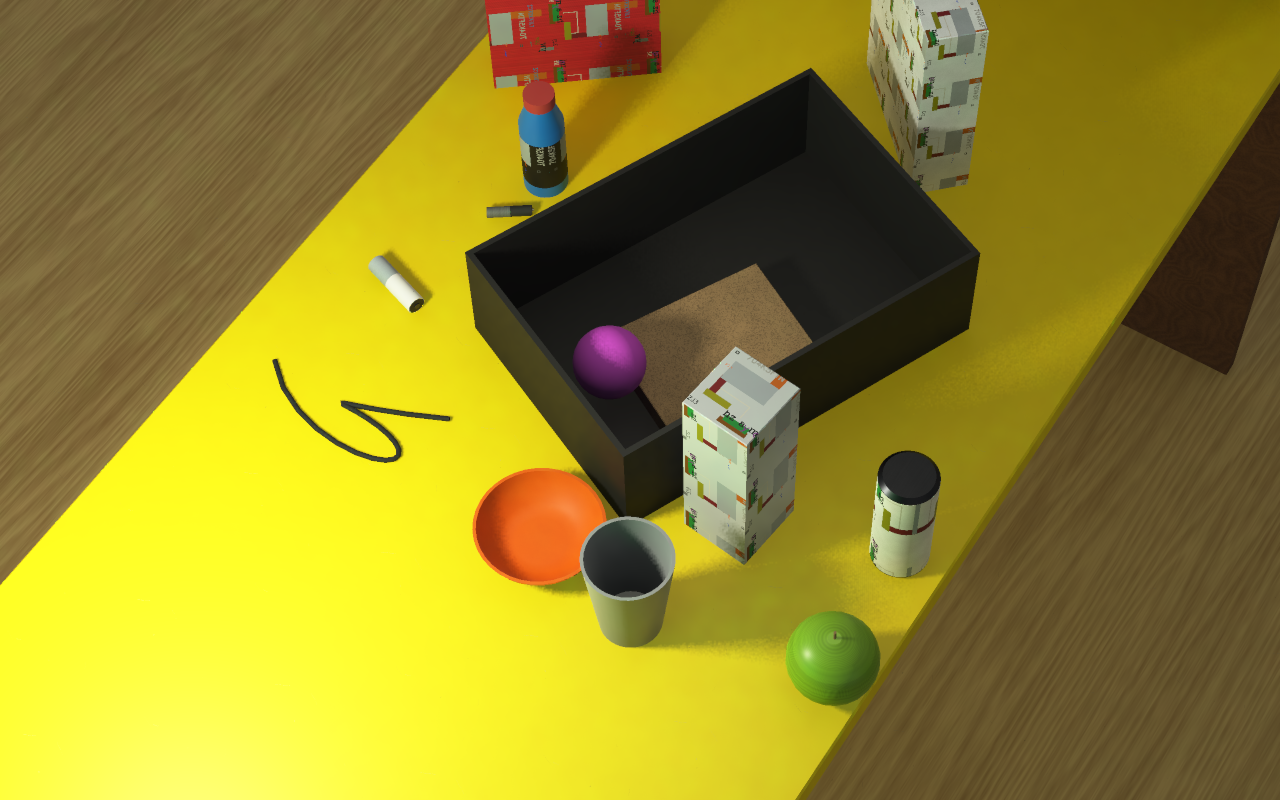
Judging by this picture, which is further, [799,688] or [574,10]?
[574,10]

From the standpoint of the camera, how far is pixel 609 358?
2251 mm

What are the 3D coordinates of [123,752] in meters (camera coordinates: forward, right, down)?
(2.146, -0.437, 0.298)

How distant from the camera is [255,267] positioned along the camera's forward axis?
3304 mm

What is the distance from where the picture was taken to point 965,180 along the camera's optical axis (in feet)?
8.020

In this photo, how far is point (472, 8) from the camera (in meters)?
3.536

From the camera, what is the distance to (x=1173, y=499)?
3.084 metres

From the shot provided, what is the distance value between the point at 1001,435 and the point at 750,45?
20.21 inches

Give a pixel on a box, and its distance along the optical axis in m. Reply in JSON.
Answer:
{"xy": [740, 454], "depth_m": 2.081}

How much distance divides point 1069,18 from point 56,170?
1.478 meters

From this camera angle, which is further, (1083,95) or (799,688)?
(1083,95)

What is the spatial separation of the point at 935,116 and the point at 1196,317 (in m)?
0.893

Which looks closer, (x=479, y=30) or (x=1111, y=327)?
(x=1111, y=327)

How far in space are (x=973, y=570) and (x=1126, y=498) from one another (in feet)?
0.708

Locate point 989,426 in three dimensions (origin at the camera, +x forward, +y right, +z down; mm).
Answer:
(2302, 317, 24)

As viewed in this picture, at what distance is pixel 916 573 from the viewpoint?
7.273ft

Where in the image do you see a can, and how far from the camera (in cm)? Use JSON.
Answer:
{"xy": [904, 513], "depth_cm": 212.2}

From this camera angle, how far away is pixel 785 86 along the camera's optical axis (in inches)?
93.23

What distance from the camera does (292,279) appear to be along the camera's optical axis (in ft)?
7.903
